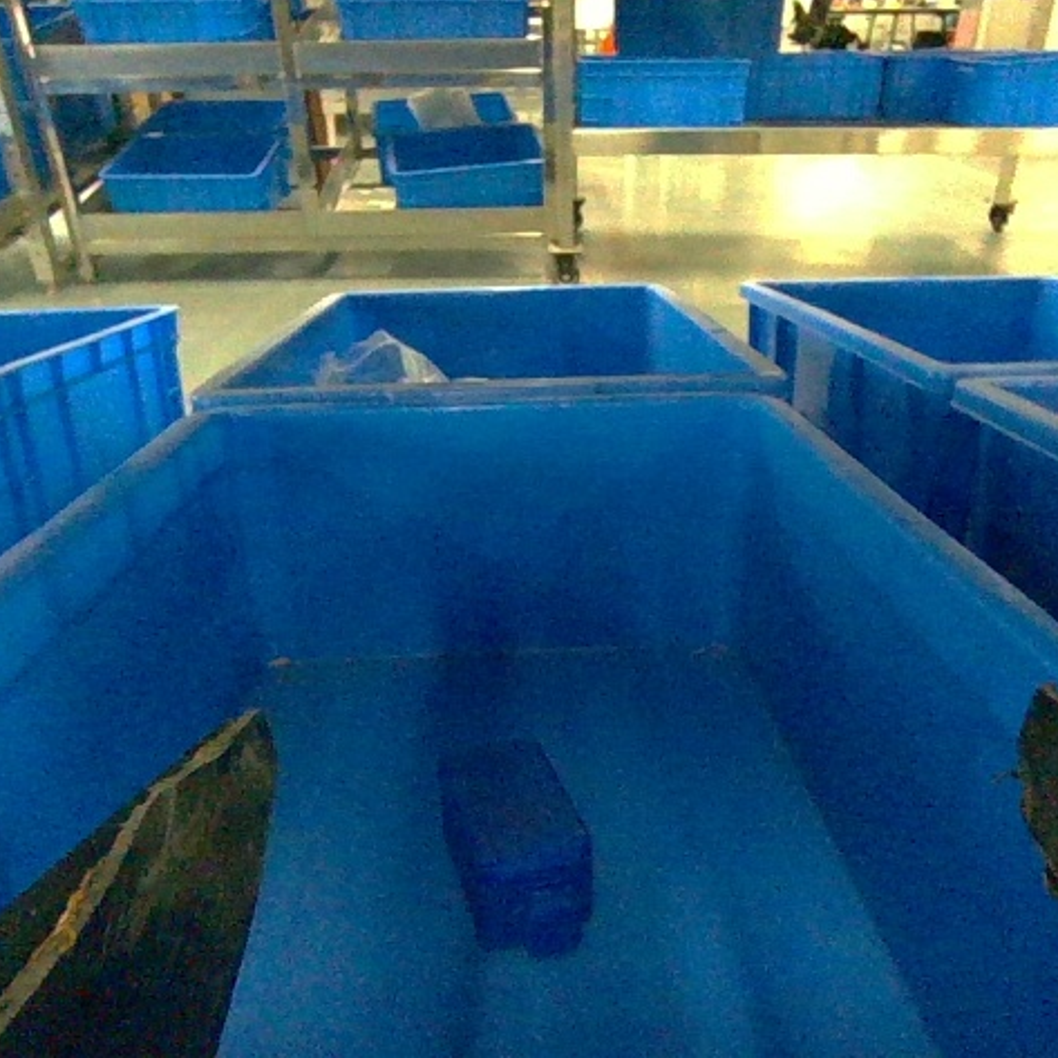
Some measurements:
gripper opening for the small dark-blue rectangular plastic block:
2.1 inches
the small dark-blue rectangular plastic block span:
3.3 inches
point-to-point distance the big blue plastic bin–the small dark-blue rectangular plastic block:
7.2 inches
